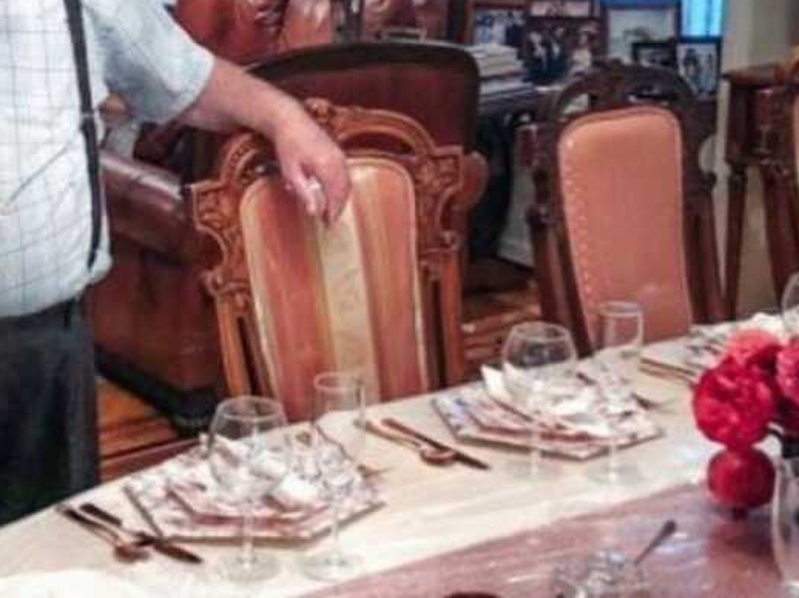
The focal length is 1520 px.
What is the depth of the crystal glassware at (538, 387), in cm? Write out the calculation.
Edges: (545, 321), (531, 472)
Real span parallel to the image plane ≈ 17.1 cm
Span in pixels = √((545 - 531)² + (472 - 321)²) = 152 px
Depth = focal length · real span / span in pixels = 1520 · 17.1 / 152 = 171.0 cm
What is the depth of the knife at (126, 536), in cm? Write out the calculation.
Edges: (74, 506), (201, 563)
Real span parallel to the image plane ≈ 13.4 cm
Span in pixels = √((201 - 74)² + (563 - 506)²) = 139 px
Depth = focal length · real span / span in pixels = 1520 · 13.4 / 139 = 146.5 cm
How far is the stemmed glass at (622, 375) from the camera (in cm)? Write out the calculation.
Edges: (618, 301), (618, 482)
Real span parallel to the image plane ≈ 20.9 cm
Span in pixels = 482 - 301 = 181 px
Depth = focal length · real span / span in pixels = 1520 · 20.9 / 181 = 175.5 cm
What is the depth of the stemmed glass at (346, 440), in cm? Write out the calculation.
Edges: (340, 371), (331, 580)
Real span parallel to the image plane ≈ 20.9 cm
Span in pixels = √((340 - 331)² + (580 - 371)²) = 209 px
Depth = focal length · real span / span in pixels = 1520 · 20.9 / 209 = 152.0 cm
